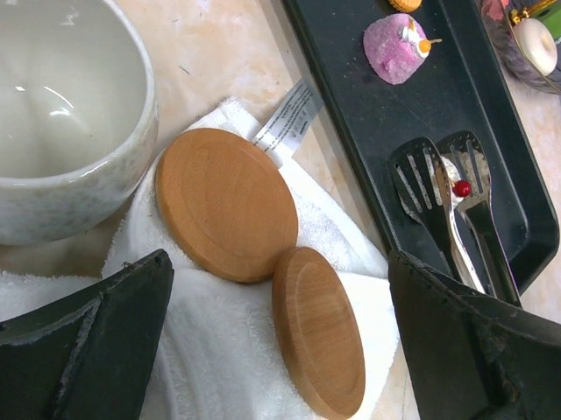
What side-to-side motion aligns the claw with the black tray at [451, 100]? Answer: Right: 171 mm.
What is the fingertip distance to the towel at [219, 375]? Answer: Approximately 48 mm.
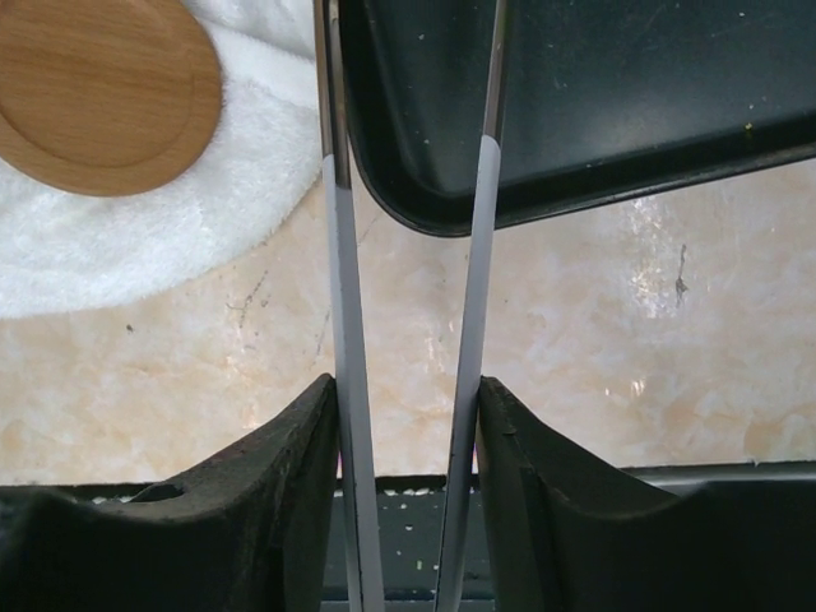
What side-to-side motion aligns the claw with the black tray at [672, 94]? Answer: Right: 103 mm.
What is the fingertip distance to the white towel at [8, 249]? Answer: Approximately 196 mm.
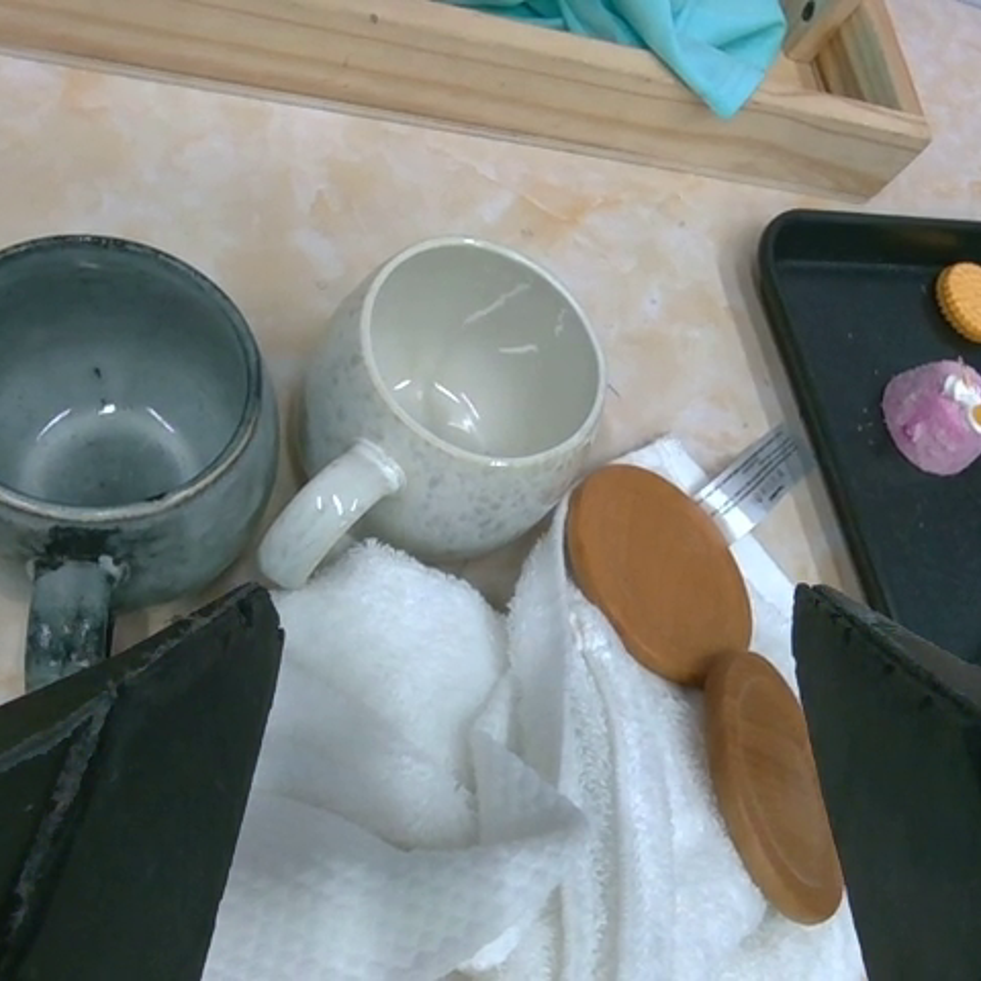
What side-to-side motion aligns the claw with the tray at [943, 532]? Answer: Right: 198 mm.
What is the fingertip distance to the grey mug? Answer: Approximately 206 mm.
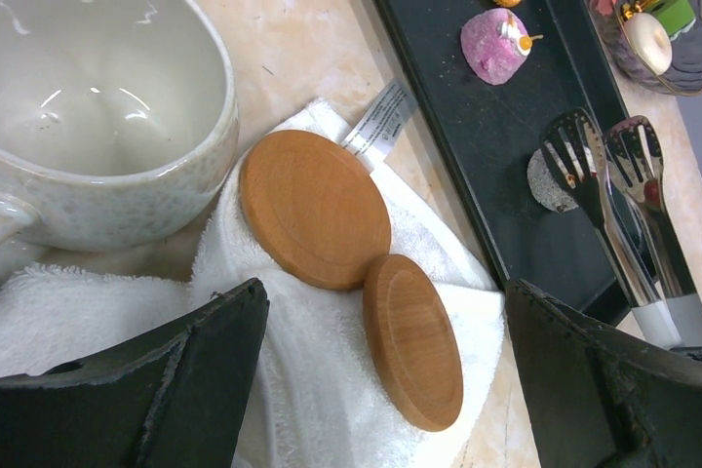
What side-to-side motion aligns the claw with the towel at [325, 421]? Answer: Left: 21 mm.
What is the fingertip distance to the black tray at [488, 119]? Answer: Approximately 229 mm.
